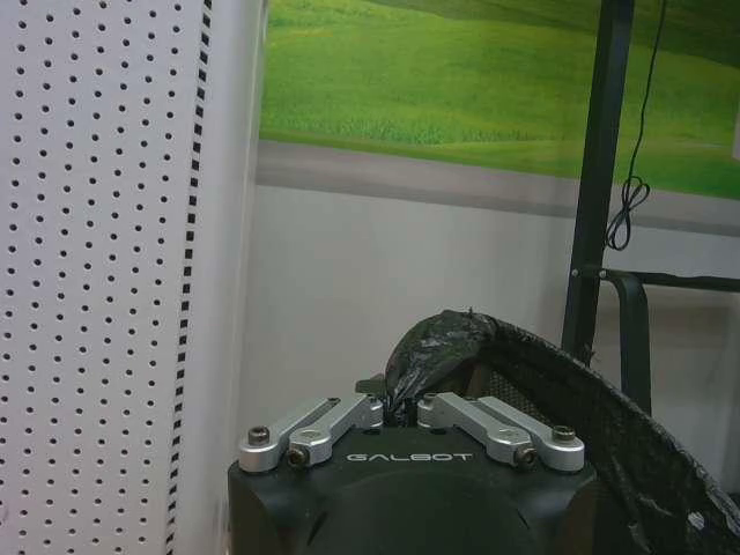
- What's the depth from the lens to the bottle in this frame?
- I don't see a bottle.
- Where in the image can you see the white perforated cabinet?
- (103, 266)
